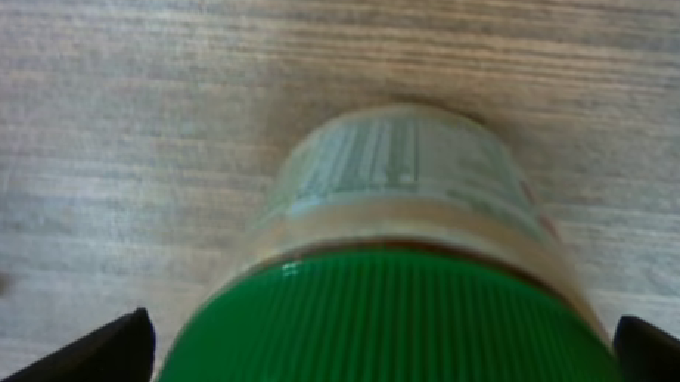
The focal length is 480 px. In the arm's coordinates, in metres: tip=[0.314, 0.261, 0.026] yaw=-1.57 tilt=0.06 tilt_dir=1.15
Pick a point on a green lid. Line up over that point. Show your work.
Green lid: at (375, 335)
Spot straight below the gripper: (389, 237)
Error right in the image ≈ 0.001 m
Error up in the image ≈ 0.027 m, after correcting for the viewing angle (in raw pixels, the point is below the landing spot)
Image right, in the arm's axes = (cos(yaw), sin(yaw)) = (cos(-1.57), sin(-1.57)) = (0.001, -1.000)
Image up, in the arm's axes = (-sin(yaw), cos(yaw)) = (1.000, 0.001)
Move = error right × image right + error up × image up = 0.001 × (0.001, -1.000) + 0.027 × (1.000, 0.001) = (0.027, -0.001) m
Goal = tip + move = (0.314, 0.261) + (0.027, -0.001) = (0.341, 0.260) m
Length of the move = √(0.027² + (-0.001)²) = 0.027 m
Lined up to begin with (within 0.02 m)? 0.027 ≥ 0.02, so no
